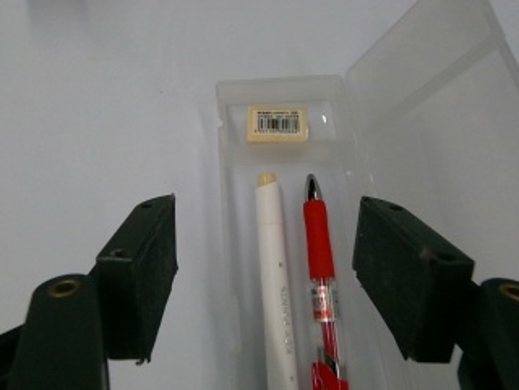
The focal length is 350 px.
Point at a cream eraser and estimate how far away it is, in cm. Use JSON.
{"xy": [278, 124], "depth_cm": 19.1}
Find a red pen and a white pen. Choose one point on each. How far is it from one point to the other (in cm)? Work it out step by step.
Red pen: pixel (321, 244), depth ≈ 16.8 cm
White pen: pixel (273, 244), depth ≈ 16.9 cm
Offset across the image ≈ 2.3 cm
Depth offset = 16.9 - 16.8 = 0.1 cm
Distance = sqrt(offset across the image^2 + depth offset^2) = sqrt(2.3^2 + 0.1^2) = 2.3 cm
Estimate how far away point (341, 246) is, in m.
0.18
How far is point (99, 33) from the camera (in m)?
0.24
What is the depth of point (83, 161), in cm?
20.0
